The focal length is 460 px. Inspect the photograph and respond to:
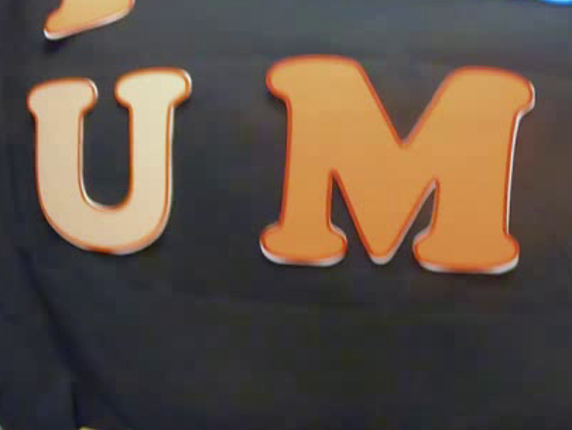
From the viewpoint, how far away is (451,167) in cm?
49.8

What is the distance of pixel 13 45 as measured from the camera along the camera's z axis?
1.713 ft

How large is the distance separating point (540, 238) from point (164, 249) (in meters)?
0.493

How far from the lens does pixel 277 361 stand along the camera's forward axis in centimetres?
60.6

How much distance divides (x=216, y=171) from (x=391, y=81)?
23.5cm

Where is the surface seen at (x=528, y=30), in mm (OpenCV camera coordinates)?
(270, -246, 424)

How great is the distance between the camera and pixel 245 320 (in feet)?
1.943

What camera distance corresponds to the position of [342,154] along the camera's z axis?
0.502m

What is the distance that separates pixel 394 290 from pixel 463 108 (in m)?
0.270

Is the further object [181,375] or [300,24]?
[181,375]

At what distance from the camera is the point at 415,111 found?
0.479 meters

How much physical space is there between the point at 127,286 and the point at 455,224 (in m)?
0.453

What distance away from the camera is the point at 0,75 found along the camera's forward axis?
54.0 cm

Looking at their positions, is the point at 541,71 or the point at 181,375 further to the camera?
the point at 181,375

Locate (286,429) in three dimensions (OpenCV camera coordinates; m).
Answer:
(-0.008, 0.383, 0.643)

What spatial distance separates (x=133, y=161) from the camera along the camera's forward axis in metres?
0.543

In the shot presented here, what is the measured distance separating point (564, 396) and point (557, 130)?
45.9cm

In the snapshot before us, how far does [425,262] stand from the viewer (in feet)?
1.772

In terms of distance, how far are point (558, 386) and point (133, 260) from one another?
66.0 cm

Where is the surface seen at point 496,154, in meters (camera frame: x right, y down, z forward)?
(0.247, -0.083, 0.488)
